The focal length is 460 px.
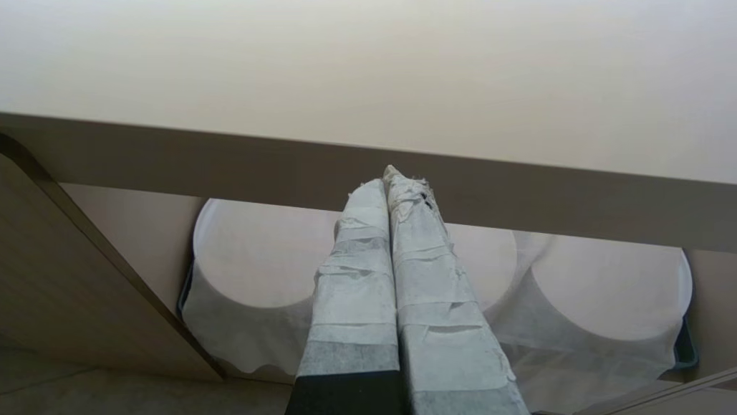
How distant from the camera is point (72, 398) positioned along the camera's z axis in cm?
99.4

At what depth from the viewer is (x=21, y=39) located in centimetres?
32.3

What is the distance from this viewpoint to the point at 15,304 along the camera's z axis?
26.05 inches

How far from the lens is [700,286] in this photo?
2.309ft

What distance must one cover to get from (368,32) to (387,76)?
0.161 ft

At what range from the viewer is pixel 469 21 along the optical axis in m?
0.361

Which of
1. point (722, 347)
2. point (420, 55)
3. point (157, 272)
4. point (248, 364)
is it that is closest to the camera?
point (420, 55)

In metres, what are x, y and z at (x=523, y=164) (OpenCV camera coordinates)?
(0.097, -0.027, 0.292)

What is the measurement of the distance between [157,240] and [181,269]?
101 mm

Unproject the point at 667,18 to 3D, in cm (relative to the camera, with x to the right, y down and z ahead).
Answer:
(24.3, -15.4, 37.8)

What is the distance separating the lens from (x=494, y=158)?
0.290m

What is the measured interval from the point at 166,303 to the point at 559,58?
580 mm

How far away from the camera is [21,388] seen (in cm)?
99.7

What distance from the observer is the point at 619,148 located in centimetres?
30.2

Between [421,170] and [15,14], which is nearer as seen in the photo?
[421,170]

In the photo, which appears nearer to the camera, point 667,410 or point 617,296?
point 617,296

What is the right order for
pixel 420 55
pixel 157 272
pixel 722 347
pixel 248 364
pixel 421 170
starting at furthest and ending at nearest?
pixel 248 364 → pixel 722 347 → pixel 157 272 → pixel 420 55 → pixel 421 170

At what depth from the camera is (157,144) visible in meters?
0.303

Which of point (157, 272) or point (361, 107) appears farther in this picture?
point (157, 272)

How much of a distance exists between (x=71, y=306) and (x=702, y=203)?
2.477 ft

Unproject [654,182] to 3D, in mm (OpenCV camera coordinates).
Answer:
(184, -16, 298)

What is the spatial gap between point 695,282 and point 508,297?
11.72 inches

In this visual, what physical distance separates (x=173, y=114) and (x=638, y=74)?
1.084 ft
